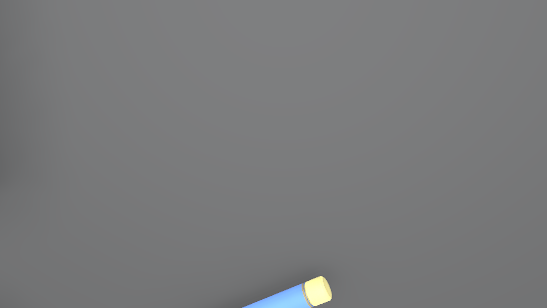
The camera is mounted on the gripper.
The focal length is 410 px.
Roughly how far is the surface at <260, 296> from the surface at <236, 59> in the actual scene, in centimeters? About 12.7 centimeters, straight-line.
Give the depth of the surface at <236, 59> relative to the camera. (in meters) 0.169 meters from the camera.
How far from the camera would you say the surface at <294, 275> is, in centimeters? Close to 21.4 centimeters.
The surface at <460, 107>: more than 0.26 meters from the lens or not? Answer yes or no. No
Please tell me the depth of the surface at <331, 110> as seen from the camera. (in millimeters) 177 millimeters.
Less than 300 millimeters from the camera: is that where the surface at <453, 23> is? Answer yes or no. Yes
